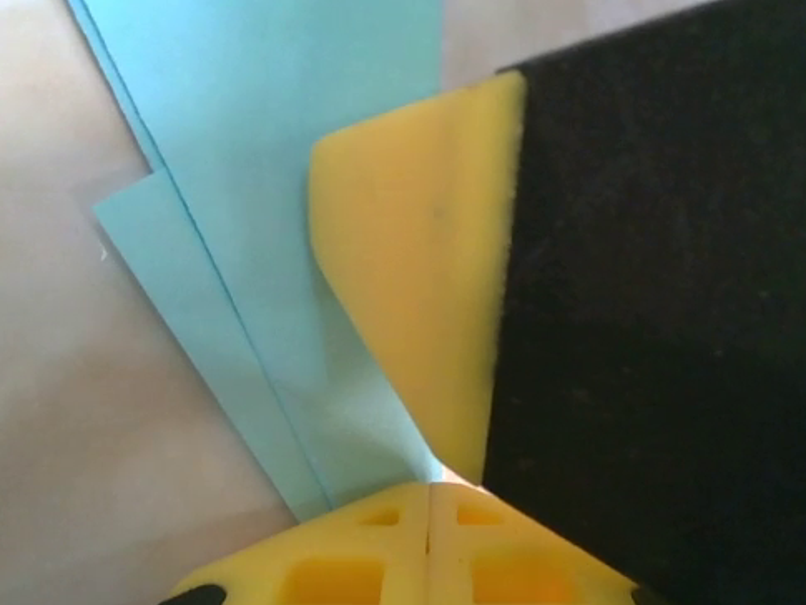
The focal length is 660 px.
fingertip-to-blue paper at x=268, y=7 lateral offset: 0.020 meters left
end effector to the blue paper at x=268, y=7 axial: 0.020 meters
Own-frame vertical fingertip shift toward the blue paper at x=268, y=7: Up
